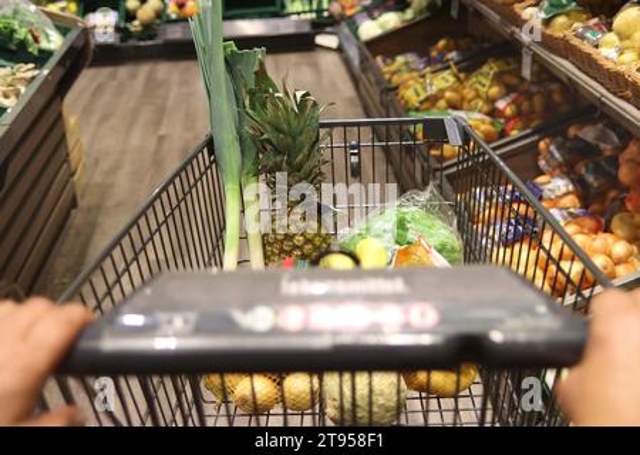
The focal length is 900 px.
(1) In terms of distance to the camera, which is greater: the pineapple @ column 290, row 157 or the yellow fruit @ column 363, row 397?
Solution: The pineapple is deeper.
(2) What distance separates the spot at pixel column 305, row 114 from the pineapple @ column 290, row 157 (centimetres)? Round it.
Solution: Around 7 centimetres.
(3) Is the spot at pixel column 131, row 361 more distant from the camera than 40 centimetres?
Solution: Yes.
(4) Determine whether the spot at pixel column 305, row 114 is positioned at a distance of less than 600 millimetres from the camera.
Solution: No.
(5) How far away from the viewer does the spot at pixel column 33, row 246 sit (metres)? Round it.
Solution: The camera is 2.07 metres from the spot at pixel column 33, row 246.
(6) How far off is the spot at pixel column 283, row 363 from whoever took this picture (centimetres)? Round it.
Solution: It's about 81 centimetres away.
